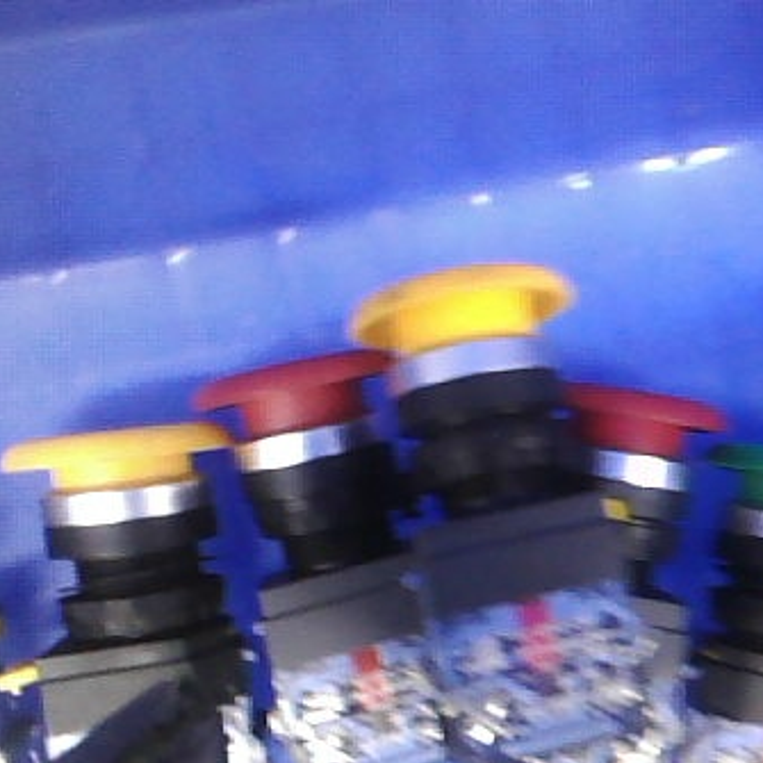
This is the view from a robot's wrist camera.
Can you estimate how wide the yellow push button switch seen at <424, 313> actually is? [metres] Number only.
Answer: 0.012
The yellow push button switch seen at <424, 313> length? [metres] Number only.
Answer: 0.039
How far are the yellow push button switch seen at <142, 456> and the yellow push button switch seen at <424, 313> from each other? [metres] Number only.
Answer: 0.055
